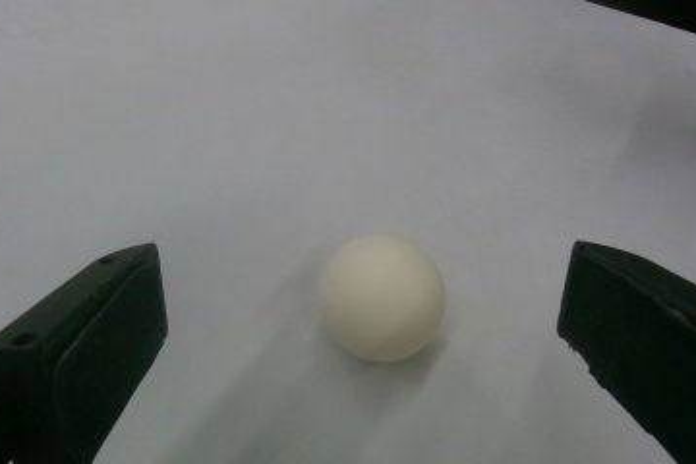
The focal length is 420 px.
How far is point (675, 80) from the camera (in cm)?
29.8
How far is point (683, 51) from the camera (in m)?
0.331
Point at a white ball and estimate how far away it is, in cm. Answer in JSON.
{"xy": [383, 285], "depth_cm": 12.0}
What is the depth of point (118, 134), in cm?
20.8
